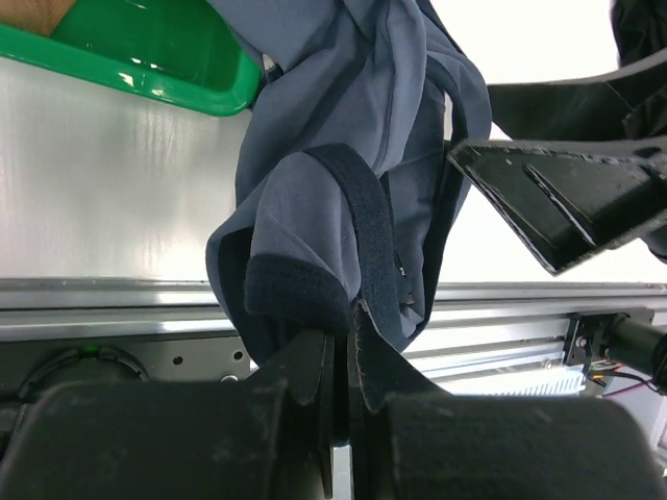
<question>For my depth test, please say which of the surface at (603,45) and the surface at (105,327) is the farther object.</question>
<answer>surface at (603,45)</answer>
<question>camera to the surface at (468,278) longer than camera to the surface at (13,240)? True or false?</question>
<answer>True.</answer>
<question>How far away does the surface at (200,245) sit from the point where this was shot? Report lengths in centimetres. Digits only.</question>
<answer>26.3</answer>
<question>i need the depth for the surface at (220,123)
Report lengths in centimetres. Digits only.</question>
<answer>24.9</answer>
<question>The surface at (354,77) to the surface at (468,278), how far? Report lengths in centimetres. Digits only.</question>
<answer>26.9</answer>
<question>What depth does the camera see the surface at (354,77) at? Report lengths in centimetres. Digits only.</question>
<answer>17.7</answer>
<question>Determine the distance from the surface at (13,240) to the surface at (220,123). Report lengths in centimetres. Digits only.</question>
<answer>12.9</answer>
